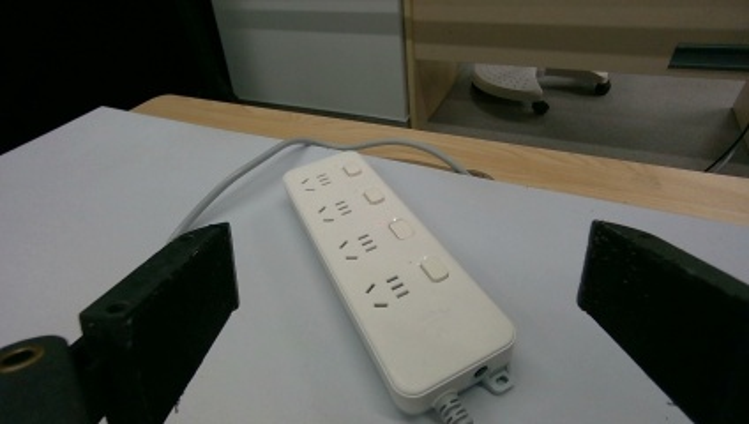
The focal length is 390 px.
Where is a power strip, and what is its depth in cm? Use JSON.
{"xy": [435, 329], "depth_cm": 20.0}
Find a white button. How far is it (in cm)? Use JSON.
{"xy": [433, 267], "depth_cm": 22.8}
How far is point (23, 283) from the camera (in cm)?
30.0
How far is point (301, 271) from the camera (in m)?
0.28
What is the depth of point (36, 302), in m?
0.28
